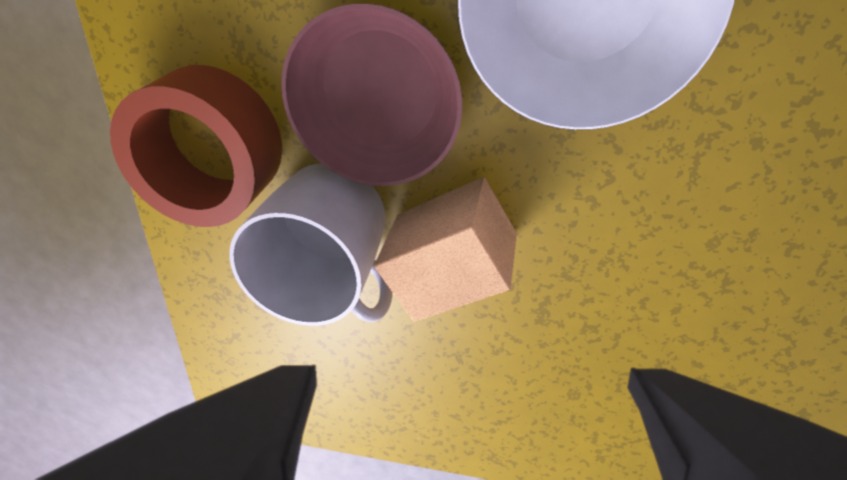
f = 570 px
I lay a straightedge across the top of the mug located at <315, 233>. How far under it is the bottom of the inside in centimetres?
7.4 centimeters.
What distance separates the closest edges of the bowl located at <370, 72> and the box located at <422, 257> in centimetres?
3.0 centimeters.
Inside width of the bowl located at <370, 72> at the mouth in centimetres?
11.2 centimeters.
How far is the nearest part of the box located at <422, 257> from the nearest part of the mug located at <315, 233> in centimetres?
0.5 centimeters.
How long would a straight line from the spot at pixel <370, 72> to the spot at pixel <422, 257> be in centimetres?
12.6 centimeters.
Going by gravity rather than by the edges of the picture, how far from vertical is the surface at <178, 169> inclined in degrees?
0°.
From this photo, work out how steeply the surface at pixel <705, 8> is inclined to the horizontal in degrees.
55°.
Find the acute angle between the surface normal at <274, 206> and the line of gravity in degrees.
89°.
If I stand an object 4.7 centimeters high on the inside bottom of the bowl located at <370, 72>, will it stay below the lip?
No.
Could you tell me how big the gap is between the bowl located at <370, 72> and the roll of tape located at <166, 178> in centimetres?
2.7 centimeters.
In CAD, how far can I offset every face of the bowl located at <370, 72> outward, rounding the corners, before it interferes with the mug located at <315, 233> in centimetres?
0.7 centimeters.
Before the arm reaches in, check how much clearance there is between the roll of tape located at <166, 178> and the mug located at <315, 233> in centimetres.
0.7 centimeters.
